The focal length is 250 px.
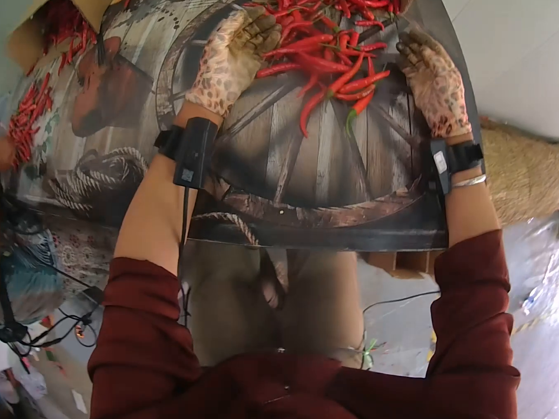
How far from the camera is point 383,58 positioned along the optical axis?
308 millimetres

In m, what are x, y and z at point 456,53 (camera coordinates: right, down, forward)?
(0.317, -0.286, 0.312)

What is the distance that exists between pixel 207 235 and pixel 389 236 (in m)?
0.23

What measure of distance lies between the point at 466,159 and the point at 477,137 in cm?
11.8

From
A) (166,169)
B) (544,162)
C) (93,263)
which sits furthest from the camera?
(544,162)

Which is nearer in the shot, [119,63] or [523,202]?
[119,63]

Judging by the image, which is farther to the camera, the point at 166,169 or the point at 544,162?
the point at 544,162

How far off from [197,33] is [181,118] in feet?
0.66

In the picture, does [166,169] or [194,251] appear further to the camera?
[194,251]

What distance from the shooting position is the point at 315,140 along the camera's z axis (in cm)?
31.1

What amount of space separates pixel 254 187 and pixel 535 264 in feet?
5.88

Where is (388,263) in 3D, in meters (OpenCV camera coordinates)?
(0.362, 0.187, 0.784)

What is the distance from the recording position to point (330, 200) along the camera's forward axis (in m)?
0.31

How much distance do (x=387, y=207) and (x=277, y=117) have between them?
184 mm

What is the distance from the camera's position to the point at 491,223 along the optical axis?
0.783ft

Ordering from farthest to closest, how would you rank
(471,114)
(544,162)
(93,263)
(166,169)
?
(544,162) → (93,263) → (471,114) → (166,169)

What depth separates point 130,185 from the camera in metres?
0.32

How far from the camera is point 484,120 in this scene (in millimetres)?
1014

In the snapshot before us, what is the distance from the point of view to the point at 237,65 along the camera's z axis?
0.925 feet

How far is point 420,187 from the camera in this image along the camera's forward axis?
0.990ft

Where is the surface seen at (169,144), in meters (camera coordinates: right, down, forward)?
(-0.125, -0.070, 0.259)

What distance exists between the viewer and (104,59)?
33.3cm

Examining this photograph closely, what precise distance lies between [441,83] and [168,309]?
0.41 metres
